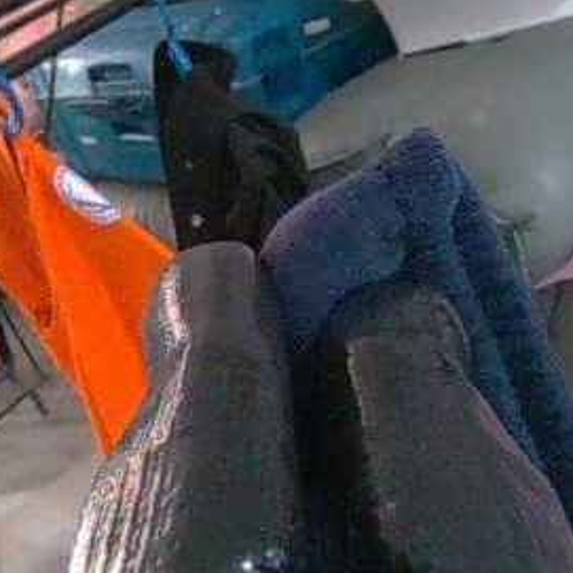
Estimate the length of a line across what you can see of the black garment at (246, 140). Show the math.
Real size ~ 13.3 cm
Endpoints: (164, 154), (295, 132)
Size in the image = sqrt((295 - 164)**2 + (154 - 132)**2) = 133 px
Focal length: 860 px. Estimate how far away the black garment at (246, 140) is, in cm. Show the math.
Distance from the camera = focal length * real size / size in the image = 860 * 13.3 / 133 = 86.0 cm
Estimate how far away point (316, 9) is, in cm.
119.6
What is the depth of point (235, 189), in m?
0.812
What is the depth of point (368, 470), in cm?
6.4
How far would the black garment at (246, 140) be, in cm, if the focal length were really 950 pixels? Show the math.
Distance from the camera = focal length * real size / size in the image = 950 * 13.3 / 133 = 95.0 cm
